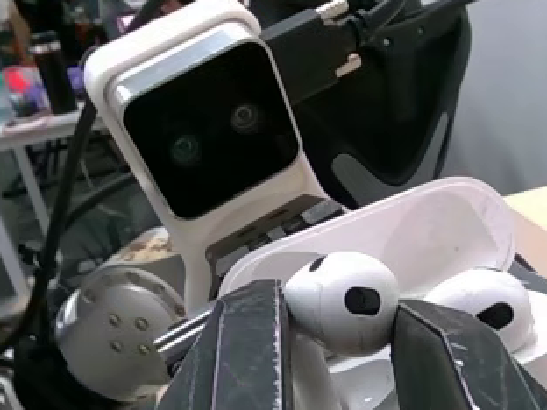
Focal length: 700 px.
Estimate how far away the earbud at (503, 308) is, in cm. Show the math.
True size ≈ 1.6 cm
Edge pixels: (451, 277), (533, 327)
Size in pixels = √((533 − 451)² + (327 − 277)²) = 96 px
Depth = focal length × true size / size in pixels = 700 × 1.6 / 96 = 11.7 cm
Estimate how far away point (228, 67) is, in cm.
16.7
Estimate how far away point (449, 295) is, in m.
0.121
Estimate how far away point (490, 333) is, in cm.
7.9
